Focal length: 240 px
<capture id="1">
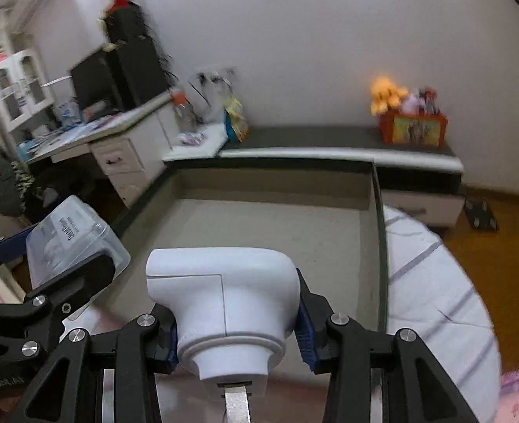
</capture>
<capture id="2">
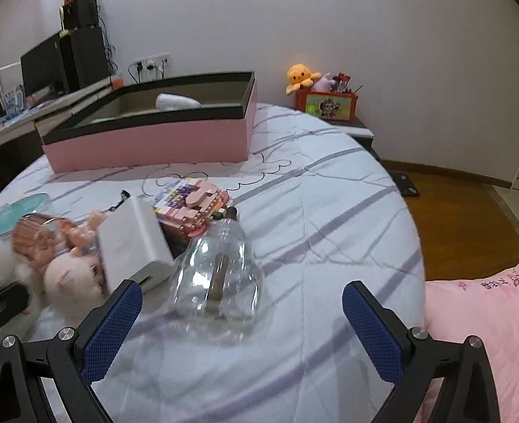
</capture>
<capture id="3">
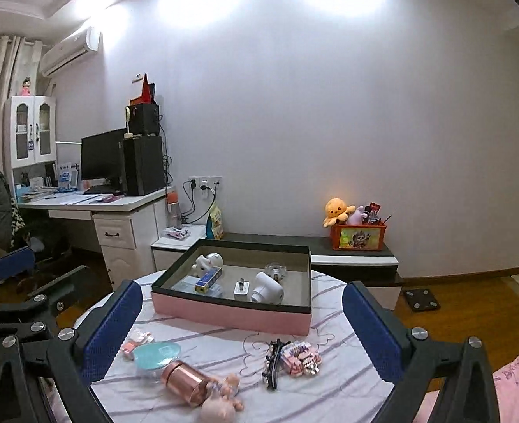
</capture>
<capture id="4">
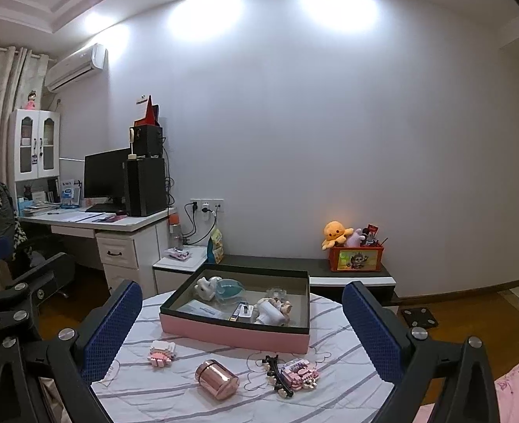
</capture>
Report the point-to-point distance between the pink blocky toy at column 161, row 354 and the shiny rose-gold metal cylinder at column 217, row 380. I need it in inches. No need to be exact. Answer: 5 inches
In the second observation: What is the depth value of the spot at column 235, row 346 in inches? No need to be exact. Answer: 4 inches
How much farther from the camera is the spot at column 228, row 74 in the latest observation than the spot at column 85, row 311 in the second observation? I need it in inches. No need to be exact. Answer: 53 inches
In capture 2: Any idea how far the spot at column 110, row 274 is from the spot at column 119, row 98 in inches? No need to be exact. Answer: 16 inches
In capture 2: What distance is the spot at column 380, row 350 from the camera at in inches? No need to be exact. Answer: 3 inches
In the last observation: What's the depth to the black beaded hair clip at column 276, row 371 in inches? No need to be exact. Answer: 12 inches
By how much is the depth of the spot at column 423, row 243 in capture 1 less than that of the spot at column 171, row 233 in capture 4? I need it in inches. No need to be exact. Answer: 53 inches
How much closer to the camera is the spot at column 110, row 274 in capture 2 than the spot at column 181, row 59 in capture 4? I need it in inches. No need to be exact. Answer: 53 inches
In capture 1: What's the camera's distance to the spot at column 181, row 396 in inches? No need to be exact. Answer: 6 inches
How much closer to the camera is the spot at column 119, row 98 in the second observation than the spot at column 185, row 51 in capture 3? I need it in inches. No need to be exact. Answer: 39 inches
